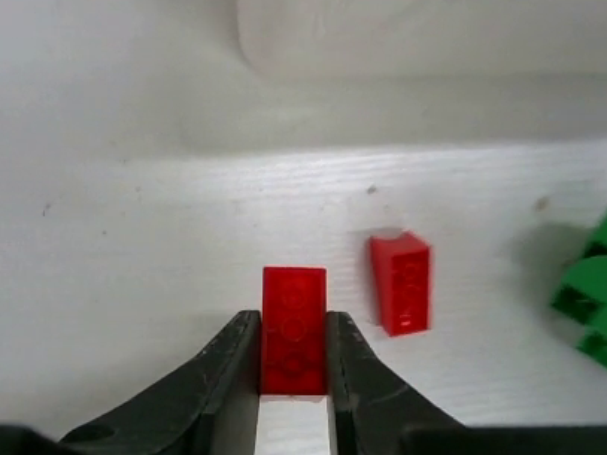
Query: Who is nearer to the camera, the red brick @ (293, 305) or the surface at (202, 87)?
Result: the red brick @ (293, 305)
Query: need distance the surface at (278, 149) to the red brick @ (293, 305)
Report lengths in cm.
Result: ~9 cm
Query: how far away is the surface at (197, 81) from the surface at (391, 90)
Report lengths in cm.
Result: ~7 cm
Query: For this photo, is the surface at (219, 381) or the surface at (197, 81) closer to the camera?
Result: the surface at (219, 381)
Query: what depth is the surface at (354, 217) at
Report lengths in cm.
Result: ~22 cm
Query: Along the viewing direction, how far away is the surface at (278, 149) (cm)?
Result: ~22 cm
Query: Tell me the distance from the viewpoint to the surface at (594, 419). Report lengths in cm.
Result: ~24 cm
